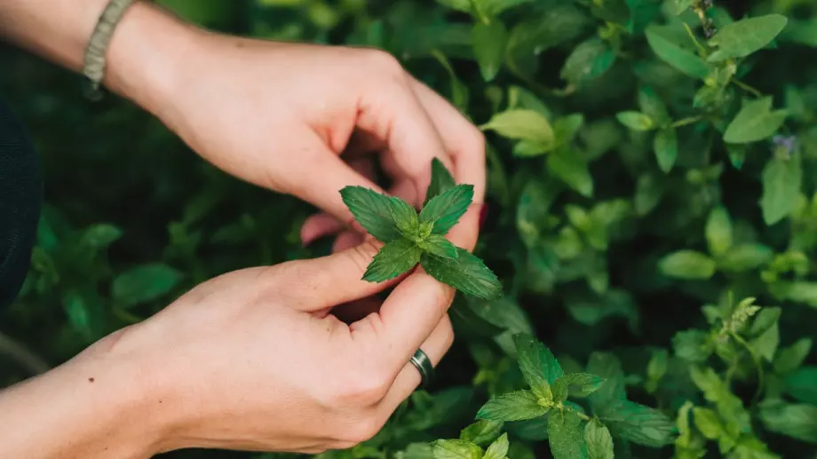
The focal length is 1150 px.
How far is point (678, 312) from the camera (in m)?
0.595
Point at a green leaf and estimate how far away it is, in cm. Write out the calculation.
Position in the image: (746, 36)
Opposite edges: (707, 59), (787, 19)
Span in pixels = sqrt((787 - 707)^2 + (59 - 19)^2) = 89 px
True span ≈ 3.6 cm
Distance from the camera = focal length * true span / span in pixels = 1150 * 3.6 / 89 = 46.5 cm
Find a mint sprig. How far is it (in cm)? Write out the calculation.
Position in the image: (422, 235)
Opposite edges: (345, 187), (500, 285)
Span in pixels = sqrt((500 - 345)^2 + (285 - 187)^2) = 183 px
True span ≈ 7.2 cm
Distance from the camera = focal length * true span / span in pixels = 1150 * 7.2 / 183 = 45.2 cm
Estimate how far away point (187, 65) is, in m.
0.507
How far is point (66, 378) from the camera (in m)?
0.437
